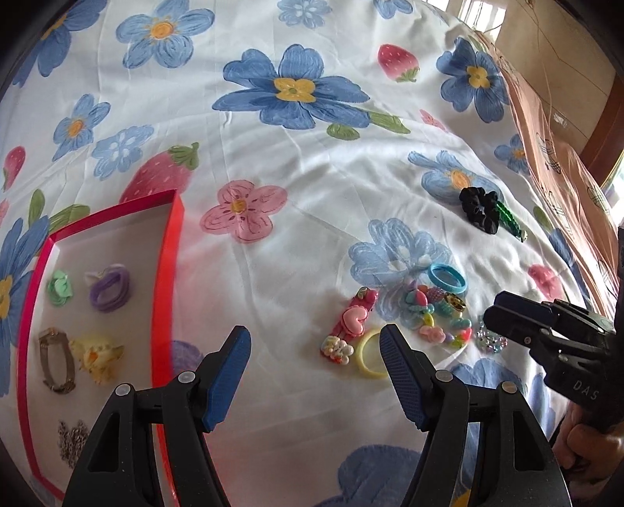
Seen from the camera, the red box at (165, 273) lies at a depth of 14.8 cm.
Seen from the camera, point (150, 318) lies at a depth of 14.8 cm.
Seen from the camera, point (277, 359) lies at a depth of 14.7 cm.
Seen from the camera, point (332, 245) lies at a depth of 20.2 cm.
Seen from the camera, point (449, 285) lies at a depth of 18.0 cm.
Seen from the camera, point (287, 369) lies at a depth of 14.3 cm.
